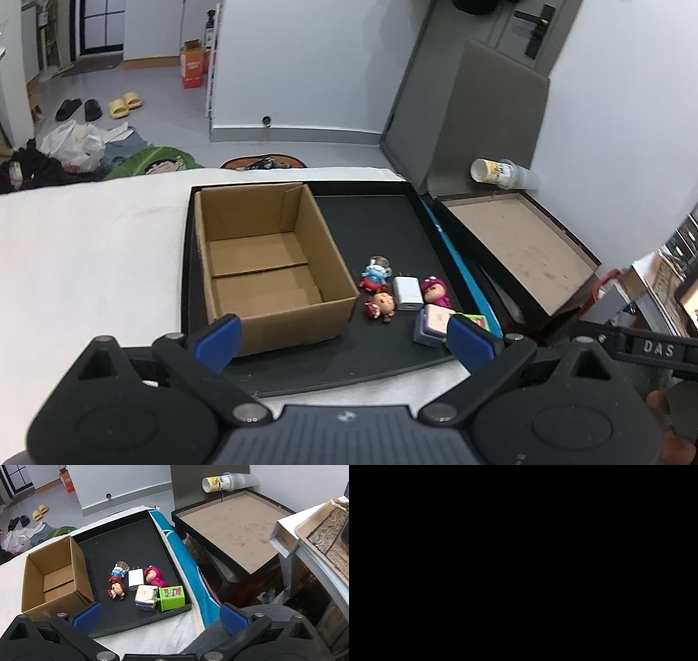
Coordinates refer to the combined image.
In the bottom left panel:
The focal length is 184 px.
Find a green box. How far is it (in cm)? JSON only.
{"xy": [171, 598], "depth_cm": 36.1}
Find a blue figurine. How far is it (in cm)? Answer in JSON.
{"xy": [118, 572], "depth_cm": 45.2}
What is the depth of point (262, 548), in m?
0.489
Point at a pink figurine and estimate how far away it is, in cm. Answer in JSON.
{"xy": [153, 576], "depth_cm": 42.2}
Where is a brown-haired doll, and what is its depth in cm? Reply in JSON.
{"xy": [118, 589], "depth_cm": 41.2}
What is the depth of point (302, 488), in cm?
49.9
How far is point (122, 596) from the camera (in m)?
0.424
